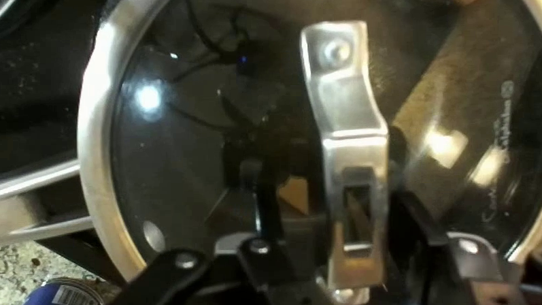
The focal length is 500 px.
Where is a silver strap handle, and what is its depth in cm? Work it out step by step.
Location: (345, 102)
Endpoints: (322, 166), (388, 159)
Apparent size = √((388 − 322)² + (166 − 159)²) = 66 px
True size ≈ 1.9 cm
Depth = focal length × true size / apparent size = 500 × 1.9 / 66 = 14.4 cm
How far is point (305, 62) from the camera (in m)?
0.15
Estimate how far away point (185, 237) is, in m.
0.20
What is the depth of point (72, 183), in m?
0.20
